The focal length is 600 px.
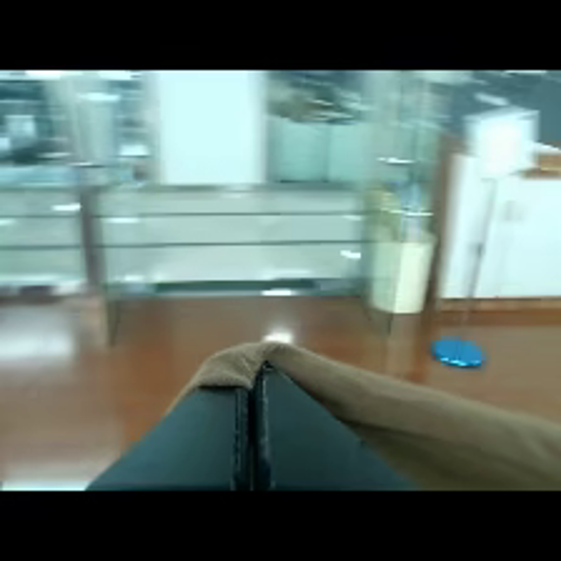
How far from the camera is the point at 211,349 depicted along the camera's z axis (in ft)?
4.324
